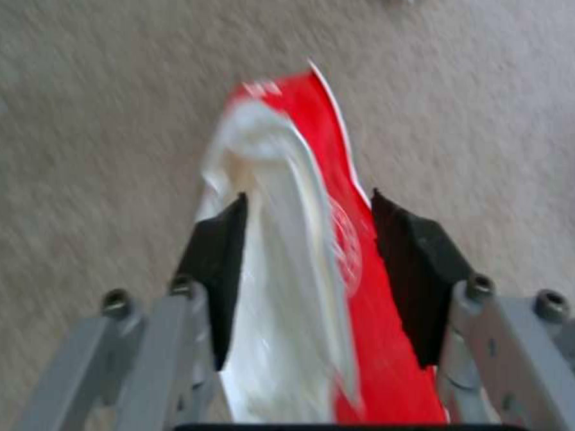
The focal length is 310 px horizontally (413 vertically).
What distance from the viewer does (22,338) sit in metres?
0.11

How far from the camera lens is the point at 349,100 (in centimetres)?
19.9

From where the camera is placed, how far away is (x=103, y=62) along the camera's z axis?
15.1 cm

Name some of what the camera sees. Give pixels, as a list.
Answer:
- red-and-white wrapper [310,247]

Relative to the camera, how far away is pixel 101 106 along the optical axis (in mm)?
146

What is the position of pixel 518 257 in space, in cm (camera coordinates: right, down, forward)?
(15.9, 2.2, 21.5)

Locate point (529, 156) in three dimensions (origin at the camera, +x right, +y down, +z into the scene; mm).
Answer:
(194, -35, 250)

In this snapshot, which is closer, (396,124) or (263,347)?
(263,347)

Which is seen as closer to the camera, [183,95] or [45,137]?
[45,137]

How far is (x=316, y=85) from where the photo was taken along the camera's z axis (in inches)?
7.46

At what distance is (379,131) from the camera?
20.1 centimetres

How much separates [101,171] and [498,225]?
0.24 m

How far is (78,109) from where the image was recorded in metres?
0.14

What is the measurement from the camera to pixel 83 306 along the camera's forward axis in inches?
4.82

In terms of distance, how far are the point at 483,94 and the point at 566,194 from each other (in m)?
0.09

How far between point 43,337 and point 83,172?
5.3 cm

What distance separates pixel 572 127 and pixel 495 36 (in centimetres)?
9.3

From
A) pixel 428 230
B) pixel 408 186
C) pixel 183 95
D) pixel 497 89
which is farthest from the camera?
pixel 497 89
